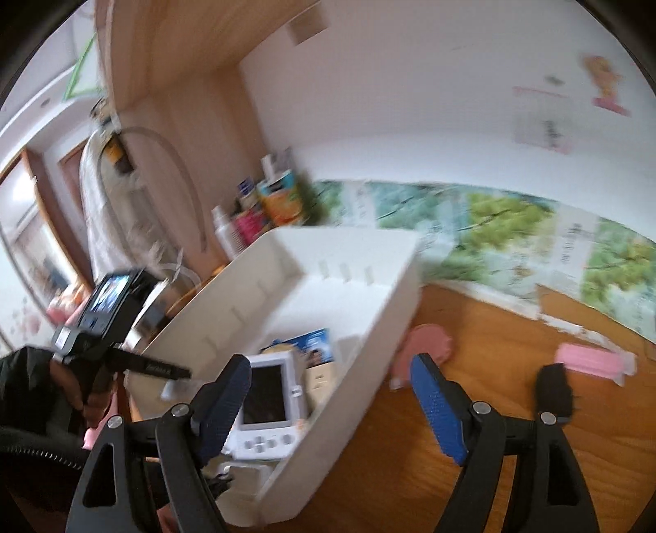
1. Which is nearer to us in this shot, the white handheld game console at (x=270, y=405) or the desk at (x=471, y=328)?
the white handheld game console
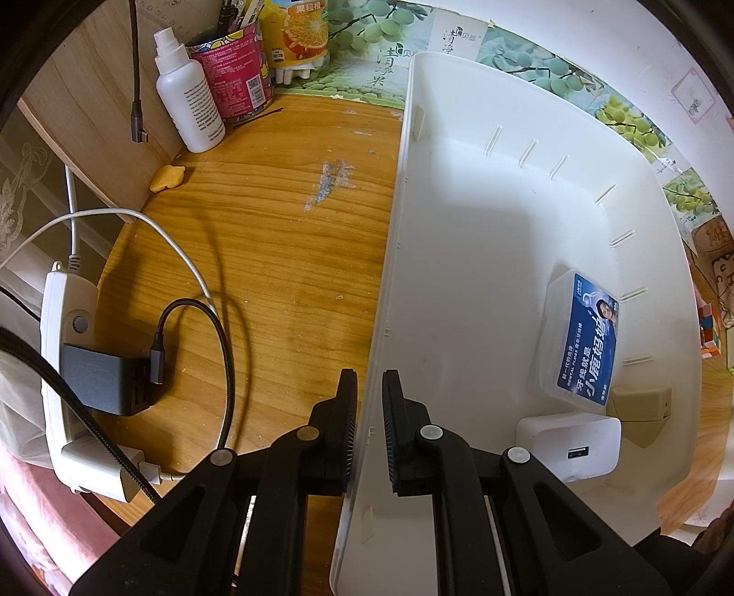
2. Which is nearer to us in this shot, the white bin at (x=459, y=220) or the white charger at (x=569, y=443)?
the white charger
